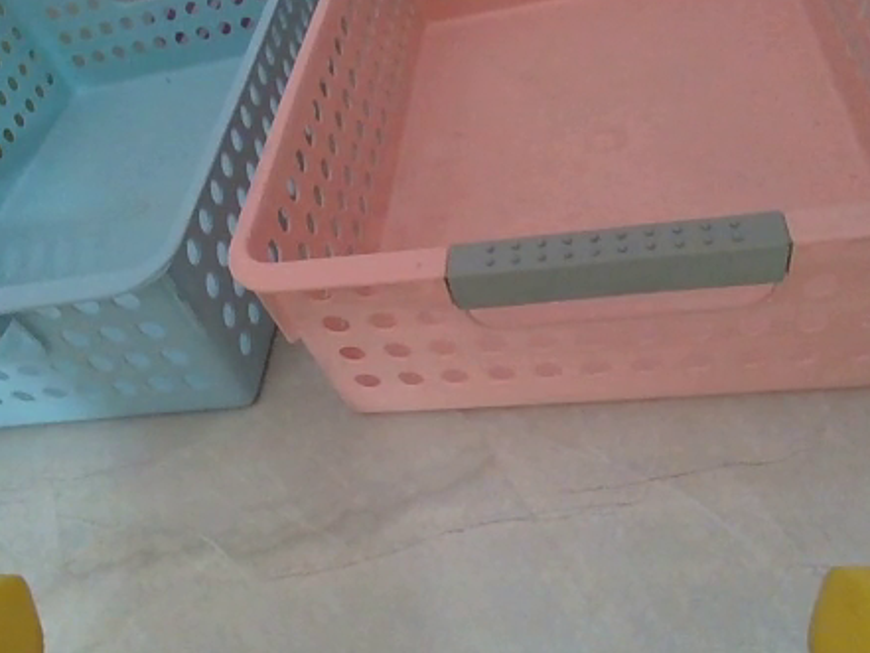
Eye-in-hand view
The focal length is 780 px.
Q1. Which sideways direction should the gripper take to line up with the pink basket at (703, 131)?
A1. right

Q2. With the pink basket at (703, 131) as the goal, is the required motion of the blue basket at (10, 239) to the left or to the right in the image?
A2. right

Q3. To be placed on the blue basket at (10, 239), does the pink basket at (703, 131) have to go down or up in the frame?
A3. down

